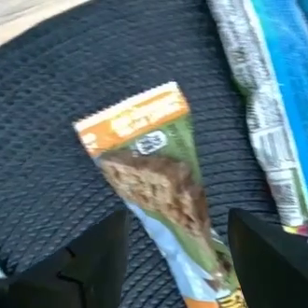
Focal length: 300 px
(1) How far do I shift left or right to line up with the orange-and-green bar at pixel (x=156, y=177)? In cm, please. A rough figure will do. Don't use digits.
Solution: Left by one centimetre.
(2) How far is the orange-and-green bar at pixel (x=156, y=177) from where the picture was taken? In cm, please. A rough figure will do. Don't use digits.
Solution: Thirteen centimetres.
